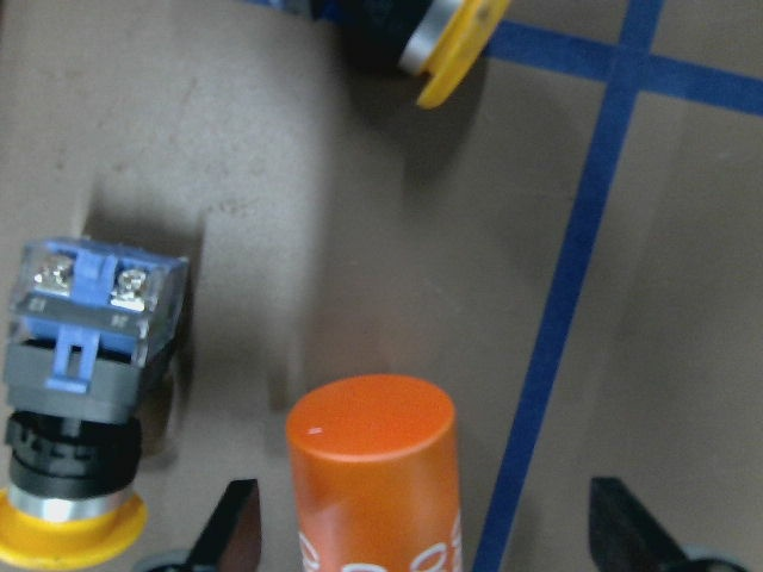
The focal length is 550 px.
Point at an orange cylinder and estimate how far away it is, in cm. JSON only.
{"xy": [372, 437], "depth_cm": 13.9}
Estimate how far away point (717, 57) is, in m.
0.156
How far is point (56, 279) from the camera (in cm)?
12.2
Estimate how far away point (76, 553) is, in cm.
13.2
